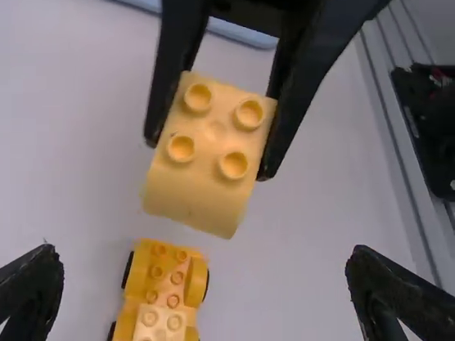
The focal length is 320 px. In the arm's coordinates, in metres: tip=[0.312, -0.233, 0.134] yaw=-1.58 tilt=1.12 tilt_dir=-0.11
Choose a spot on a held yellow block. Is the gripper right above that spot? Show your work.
Held yellow block: at (205, 153)
Where the gripper would land: (160, 328)
Offset right in the image ≈ -0.003 m
Offset up in the image ≈ 0.026 m
Image right, in the arm's axes = (cos(yaw), sin(yaw)) = (cos(-1.58), sin(-1.58)) = (-0.009, -1.000)
Image up, in the arm's axes = (-sin(yaw), cos(yaw)) = (1.000, -0.009)
Move = offset right * image right + offset up * image up = -0.003 * (-0.009, -1.000) + 0.026 * (1.000, -0.009) = (0.026, 0.003) m
Goal = tip + move = (0.312, -0.233) + (0.026, 0.003) = (0.338, -0.230) m
Length of the move = sqrt(0.026^2 + 0.003^2) = 0.026 m
Lined up (within 0.02 m)? 0.026 >= 0.02, so no
